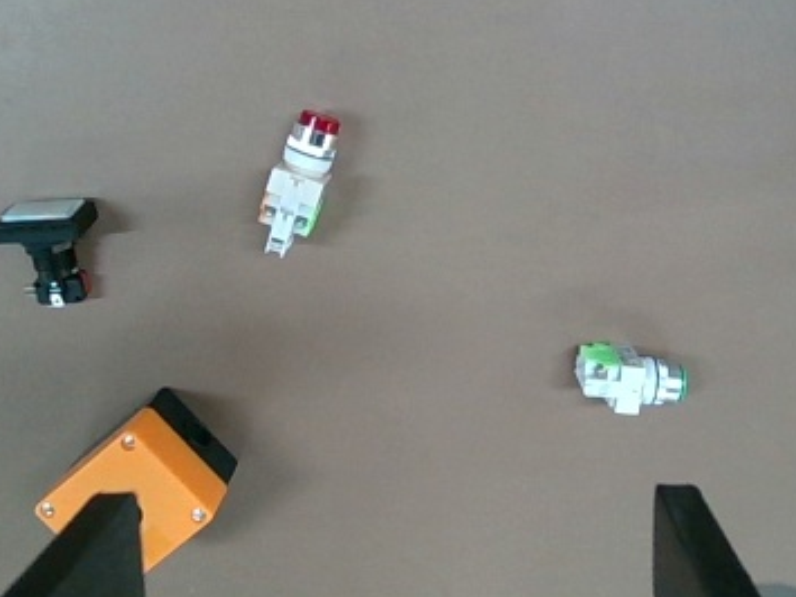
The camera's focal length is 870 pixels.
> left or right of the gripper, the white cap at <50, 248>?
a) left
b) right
a
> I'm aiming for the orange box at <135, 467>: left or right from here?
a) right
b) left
b
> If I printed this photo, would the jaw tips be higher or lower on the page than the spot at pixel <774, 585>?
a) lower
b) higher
b
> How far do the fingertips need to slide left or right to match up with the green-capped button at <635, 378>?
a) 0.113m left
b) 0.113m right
b
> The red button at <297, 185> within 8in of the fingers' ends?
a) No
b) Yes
a
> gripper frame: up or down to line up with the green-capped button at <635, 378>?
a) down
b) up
a
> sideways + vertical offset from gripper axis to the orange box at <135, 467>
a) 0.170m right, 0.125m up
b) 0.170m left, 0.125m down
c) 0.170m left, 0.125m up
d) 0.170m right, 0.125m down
b
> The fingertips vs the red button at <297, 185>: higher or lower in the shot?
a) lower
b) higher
a
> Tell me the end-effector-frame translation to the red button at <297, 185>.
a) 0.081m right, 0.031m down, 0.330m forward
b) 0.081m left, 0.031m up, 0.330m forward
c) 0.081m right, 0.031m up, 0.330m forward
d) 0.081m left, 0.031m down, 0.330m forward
b
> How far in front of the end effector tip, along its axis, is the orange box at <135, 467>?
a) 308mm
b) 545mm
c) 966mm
a
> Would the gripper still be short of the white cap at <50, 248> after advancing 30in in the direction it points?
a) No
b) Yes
a
